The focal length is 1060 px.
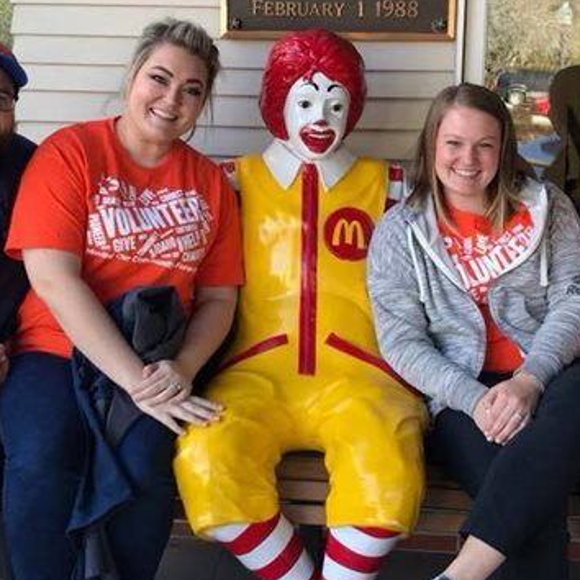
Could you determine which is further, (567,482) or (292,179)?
(292,179)

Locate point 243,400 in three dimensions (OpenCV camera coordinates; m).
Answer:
(-0.12, 0.28, 2.68)

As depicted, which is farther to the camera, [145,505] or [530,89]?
[530,89]

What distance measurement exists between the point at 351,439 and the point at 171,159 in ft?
3.02

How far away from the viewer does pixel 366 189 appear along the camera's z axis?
3.00 m

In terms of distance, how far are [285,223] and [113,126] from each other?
0.53 meters

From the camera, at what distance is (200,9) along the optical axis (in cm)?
345

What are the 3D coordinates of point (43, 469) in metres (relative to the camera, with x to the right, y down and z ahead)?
(-0.59, 0.43, 2.51)

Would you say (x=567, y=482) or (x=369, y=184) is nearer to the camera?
(x=567, y=482)

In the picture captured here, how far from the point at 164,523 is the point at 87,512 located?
0.62 ft

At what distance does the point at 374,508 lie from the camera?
2.40 meters

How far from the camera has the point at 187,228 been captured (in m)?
2.82

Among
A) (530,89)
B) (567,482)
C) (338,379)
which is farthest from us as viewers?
(530,89)

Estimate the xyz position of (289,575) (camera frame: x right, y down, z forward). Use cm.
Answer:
(0, 70, 257)

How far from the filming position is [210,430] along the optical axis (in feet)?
8.33

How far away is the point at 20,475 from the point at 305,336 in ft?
2.76

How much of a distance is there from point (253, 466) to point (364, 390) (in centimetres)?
36

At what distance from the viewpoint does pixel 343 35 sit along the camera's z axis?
3391 mm

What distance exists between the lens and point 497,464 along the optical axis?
235cm

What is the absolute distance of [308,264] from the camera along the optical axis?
2.93m

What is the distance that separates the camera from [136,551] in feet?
8.35

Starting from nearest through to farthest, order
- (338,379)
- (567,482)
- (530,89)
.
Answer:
(567,482) < (338,379) < (530,89)

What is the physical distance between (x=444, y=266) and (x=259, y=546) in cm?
85
